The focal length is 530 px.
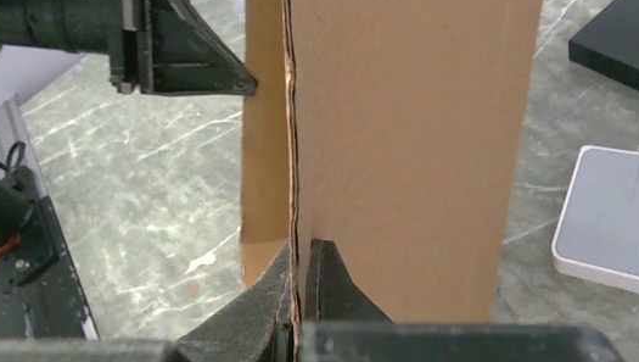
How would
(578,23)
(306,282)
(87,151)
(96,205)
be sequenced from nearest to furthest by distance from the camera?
(306,282)
(578,23)
(96,205)
(87,151)

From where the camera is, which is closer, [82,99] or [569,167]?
[569,167]

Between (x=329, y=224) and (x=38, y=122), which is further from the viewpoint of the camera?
(x=38, y=122)

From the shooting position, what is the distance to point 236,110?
0.631 m

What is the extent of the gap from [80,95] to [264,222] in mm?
487

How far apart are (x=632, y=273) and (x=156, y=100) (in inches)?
22.95

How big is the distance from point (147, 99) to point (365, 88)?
0.616 m

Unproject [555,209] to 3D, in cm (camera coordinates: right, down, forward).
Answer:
(18.8, 2.2, 41.5)

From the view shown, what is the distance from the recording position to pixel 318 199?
14.2cm

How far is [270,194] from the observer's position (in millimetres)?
435

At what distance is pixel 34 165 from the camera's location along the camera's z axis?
0.724m

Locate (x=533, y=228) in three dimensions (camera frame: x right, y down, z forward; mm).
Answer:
(170, 38, 413)

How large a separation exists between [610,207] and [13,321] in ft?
1.906

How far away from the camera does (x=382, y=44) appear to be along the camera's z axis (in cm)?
16.1

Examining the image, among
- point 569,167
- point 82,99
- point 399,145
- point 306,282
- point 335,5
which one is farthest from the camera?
point 82,99

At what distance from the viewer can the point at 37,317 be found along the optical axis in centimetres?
56.2

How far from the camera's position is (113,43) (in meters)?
0.366

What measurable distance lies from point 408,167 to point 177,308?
1.233ft

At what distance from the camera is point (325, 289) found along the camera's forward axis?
10.1cm

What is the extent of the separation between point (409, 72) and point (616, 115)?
13.77 inches

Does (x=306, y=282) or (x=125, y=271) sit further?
(x=125, y=271)

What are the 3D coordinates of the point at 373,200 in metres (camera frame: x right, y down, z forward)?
(0.017, 0.006, 0.169)

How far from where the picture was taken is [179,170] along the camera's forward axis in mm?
610
